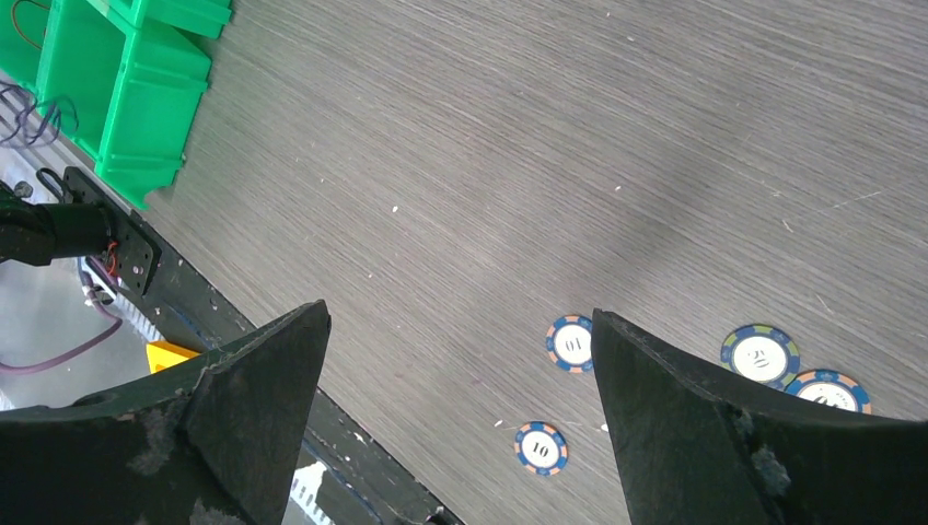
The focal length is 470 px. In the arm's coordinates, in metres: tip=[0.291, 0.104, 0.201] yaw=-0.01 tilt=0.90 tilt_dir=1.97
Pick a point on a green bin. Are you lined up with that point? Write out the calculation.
Green bin: at (130, 71)
Going straight down, the gripper lands at: (588, 268)
Gap right in the image ≈ -0.373 m
Gap up in the image ≈ 0.158 m
Image right, in the arm's axes = (cos(yaw), sin(yaw)) = (cos(-0.01), sin(-0.01)) = (1.000, -0.010)
Image up, in the arm's axes = (-sin(yaw), cos(yaw)) = (0.010, 1.000)
Move = gap right × image right + gap up × image up = -0.373 × (1.000, -0.010) + 0.158 × (0.010, 1.000) = (-0.371, 0.162) m
New position = tip + move = (0.291, 0.104) + (-0.371, 0.162) = (-0.080, 0.266) m
Distance to move = √((-0.371)² + 0.162²) = 0.405 m
Lined up (within 0.02 m)? 0.405 ≥ 0.02, so no
